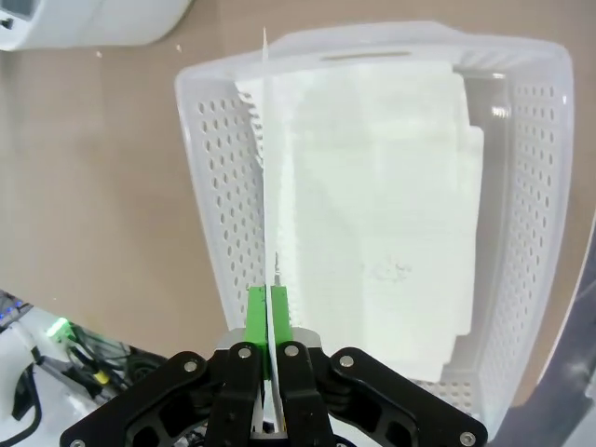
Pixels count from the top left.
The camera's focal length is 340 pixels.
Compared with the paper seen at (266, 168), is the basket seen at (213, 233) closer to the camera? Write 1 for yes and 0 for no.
1
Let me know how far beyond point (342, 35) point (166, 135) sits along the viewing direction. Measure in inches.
It's 5.3 in farther away.
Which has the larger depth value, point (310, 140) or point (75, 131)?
The farther one is point (75, 131).
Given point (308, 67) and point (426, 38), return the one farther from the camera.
I think point (308, 67).
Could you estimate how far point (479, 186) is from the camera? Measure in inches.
Maybe 8.4 in.
